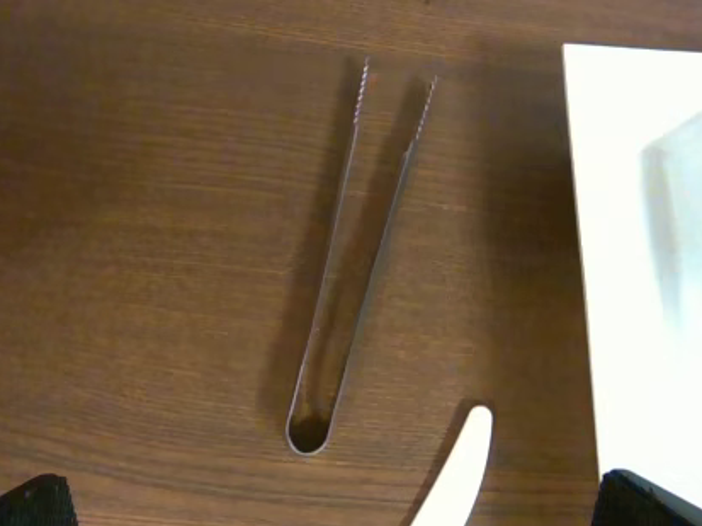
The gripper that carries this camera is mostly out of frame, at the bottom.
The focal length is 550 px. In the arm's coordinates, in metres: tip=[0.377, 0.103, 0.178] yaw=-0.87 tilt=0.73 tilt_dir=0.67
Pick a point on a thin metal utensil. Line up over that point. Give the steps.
Thin metal utensil: pixel (311, 445)
Spot straight below the gripper: (326, 475)
Offset right in the image ≈ -0.008 m
Offset up in the image ≈ 0.015 m
Image right, in the arm's axes = (cos(yaw), sin(yaw)) = (cos(-0.87), sin(-0.87)) = (0.645, -0.764)
Image up, in the arm's axes = (-sin(yaw), cos(yaw)) = (0.764, 0.645)
Move = offset right × image right + offset up × image up = -0.008 × (0.645, -0.764) + 0.015 × (0.764, 0.645) = (0.006, 0.016) m
Target = tip + move = (0.377, 0.103) + (0.006, 0.016) = (0.383, 0.119) m
Length of the move = √(0.006² + 0.016²) = 0.017 m
Lined up before moving (within 0.02 m)? 0.017 < 0.02, so yes
